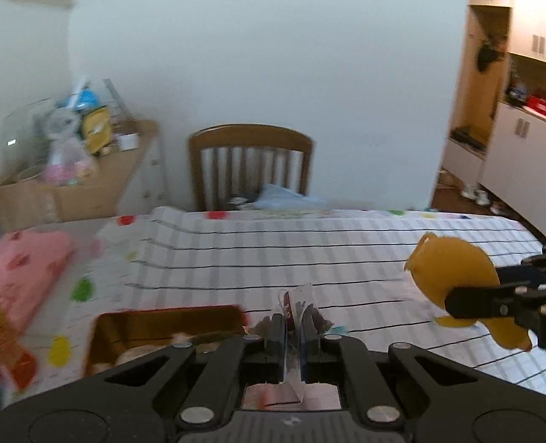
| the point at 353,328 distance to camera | 15.6 inches |
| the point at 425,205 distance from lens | 59.6 inches |
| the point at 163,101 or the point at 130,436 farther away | the point at 163,101 |
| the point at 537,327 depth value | 3.9 inches |
